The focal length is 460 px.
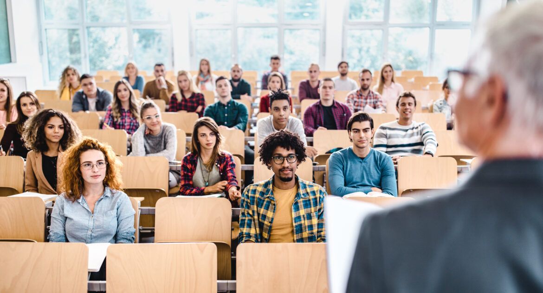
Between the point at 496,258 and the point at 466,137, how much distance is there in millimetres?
138

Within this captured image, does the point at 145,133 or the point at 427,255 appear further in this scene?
the point at 145,133

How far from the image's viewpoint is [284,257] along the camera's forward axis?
208cm

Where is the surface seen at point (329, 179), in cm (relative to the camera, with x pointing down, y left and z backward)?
(24, -42, -336)

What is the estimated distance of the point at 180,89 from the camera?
20.3 feet

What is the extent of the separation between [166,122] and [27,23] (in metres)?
6.81

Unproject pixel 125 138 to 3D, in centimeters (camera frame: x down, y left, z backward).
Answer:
(-7, 141, -448)

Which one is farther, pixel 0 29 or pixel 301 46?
pixel 301 46

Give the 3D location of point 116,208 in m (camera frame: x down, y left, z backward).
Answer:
(0.36, 0.91, -2.72)

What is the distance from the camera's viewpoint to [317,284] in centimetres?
209

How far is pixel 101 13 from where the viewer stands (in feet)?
35.7

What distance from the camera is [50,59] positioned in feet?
36.3

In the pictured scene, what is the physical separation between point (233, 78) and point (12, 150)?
3.99m

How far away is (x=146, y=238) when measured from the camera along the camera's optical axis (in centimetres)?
381

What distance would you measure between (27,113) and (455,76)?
4.78m

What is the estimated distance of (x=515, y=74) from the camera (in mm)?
492

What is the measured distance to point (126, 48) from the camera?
1099 cm

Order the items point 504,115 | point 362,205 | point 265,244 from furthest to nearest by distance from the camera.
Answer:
point 265,244 → point 362,205 → point 504,115

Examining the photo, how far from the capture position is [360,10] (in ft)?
35.2

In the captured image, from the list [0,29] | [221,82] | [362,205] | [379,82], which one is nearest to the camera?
[362,205]

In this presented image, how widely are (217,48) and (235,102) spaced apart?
5.76 meters

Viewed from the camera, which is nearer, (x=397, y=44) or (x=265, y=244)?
(x=265, y=244)

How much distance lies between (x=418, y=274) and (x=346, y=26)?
10756 millimetres
